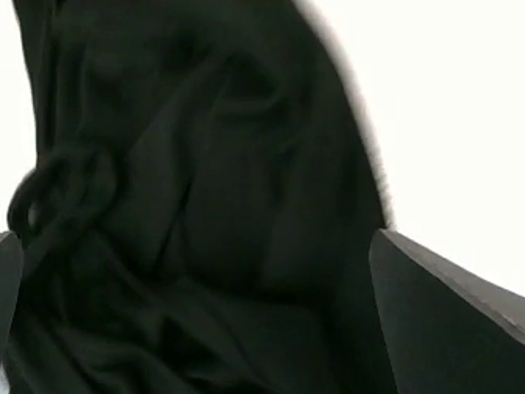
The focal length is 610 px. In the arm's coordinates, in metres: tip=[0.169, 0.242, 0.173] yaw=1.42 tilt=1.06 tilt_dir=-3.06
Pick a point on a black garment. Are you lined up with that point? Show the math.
Black garment: pixel (199, 369)
Going straight down, the gripper lands at: (316, 253)
Gap right in the picture ~ -0.054 m
Gap up in the picture ~ -0.055 m
Picture right, in the arm's axes = (cos(yaw), sin(yaw)) = (cos(1.42), sin(1.42)) = (0.150, 0.989)
Picture up, in the arm's axes = (-sin(yaw), cos(yaw)) = (-0.989, 0.150)
Move = gap right * picture right + gap up * picture up = -0.054 * (0.150, 0.989) + (-0.055) * (-0.989, 0.150) = (0.046, -0.062) m
New position = tip + move = (0.169, 0.242) + (0.046, -0.062) = (0.215, 0.180) m
Distance to move = sqrt(0.046**2 + (-0.062)**2) = 0.077 m
Lined up (within 0.02 m)? 0.077 >= 0.02, so no
